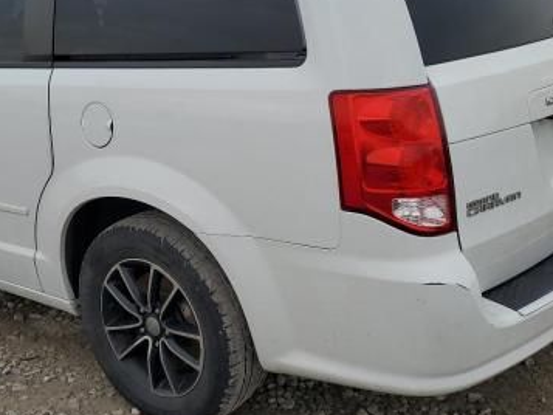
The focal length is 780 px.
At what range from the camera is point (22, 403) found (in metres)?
2.99

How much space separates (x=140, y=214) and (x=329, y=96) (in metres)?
0.87

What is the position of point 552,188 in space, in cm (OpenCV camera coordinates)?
(84, -6, 249)

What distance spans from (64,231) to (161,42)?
32.7 inches

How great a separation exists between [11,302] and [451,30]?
263 cm

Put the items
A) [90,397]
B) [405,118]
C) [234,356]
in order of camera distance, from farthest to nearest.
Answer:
[90,397] → [234,356] → [405,118]

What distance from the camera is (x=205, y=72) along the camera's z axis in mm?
2347

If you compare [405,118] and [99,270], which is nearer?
[405,118]

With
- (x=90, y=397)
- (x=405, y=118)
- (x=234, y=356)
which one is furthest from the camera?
(x=90, y=397)

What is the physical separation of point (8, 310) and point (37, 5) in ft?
5.51

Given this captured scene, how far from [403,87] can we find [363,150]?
0.65 feet

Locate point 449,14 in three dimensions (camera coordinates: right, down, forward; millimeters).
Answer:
(493, -554, 2275)

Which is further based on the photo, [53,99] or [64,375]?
[64,375]

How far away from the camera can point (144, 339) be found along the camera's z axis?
281 cm

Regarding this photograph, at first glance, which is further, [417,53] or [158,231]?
[158,231]

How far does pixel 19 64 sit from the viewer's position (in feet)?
9.27

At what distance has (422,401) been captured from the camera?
2.94 meters

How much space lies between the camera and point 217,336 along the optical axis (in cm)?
249

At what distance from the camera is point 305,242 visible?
223cm

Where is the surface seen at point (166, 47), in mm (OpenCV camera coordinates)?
(-353, -515, 2458)

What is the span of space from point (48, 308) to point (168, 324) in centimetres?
130

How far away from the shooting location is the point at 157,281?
2691mm

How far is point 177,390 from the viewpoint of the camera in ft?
9.00
